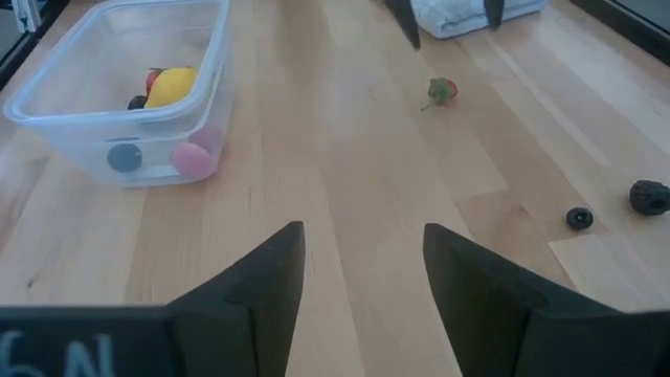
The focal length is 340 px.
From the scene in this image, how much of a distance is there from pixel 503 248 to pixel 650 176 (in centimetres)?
14.4

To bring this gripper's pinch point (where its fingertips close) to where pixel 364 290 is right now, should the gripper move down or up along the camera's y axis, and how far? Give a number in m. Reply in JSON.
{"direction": "down", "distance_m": 0.042}

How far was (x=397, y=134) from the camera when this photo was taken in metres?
0.29

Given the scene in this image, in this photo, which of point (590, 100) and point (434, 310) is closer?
point (434, 310)

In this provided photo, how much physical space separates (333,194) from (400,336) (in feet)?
0.35

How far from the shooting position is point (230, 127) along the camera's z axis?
0.991ft

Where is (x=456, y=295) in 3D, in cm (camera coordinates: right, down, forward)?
(2.9, 2.6, 8.1)

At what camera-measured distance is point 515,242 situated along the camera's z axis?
8.67 inches

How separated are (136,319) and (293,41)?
0.41 meters

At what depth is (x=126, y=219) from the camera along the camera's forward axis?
24.1 cm

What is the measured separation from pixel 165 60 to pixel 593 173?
0.38 metres

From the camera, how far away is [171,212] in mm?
245

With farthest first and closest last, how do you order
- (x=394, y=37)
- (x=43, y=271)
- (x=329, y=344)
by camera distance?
(x=394, y=37) → (x=43, y=271) → (x=329, y=344)

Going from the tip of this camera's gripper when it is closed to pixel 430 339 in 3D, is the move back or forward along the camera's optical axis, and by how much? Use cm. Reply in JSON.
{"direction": "forward", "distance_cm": 7.3}

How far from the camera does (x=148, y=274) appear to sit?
0.701 ft

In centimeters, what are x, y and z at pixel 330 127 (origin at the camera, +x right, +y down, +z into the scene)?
(-0.4, -5.3, 29.8)

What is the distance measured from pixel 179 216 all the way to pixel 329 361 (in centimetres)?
14.5

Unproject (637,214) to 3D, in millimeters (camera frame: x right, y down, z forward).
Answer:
(209, 18, 233)

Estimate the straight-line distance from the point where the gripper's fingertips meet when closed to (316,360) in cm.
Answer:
10.1

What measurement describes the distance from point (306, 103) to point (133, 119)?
16.1cm

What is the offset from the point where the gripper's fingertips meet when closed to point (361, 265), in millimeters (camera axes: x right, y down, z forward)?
(6, 30, 103)

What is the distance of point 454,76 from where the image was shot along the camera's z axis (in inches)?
13.47

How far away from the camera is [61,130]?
19.5 cm

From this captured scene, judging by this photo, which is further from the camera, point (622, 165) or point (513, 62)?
point (513, 62)

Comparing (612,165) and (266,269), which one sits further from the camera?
(612,165)

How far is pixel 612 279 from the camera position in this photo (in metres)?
0.20

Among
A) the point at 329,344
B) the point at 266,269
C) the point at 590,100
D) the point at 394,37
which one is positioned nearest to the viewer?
the point at 266,269
